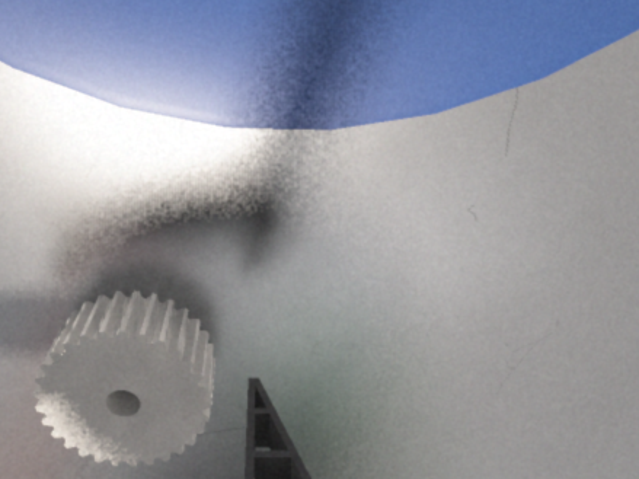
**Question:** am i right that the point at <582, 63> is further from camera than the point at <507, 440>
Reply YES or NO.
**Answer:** NO

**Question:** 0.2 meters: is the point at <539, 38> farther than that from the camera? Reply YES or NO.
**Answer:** NO

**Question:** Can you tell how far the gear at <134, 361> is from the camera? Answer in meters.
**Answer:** 0.143 meters

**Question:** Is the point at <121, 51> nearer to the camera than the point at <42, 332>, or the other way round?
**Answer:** The point at <121, 51>

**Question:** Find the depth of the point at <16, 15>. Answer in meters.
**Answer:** 0.106 meters

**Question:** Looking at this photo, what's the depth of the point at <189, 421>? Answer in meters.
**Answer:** 0.154 meters

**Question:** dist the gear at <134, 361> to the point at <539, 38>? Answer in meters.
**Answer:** 0.124 meters

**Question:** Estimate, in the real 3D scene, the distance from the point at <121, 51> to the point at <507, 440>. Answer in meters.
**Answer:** 0.175 meters

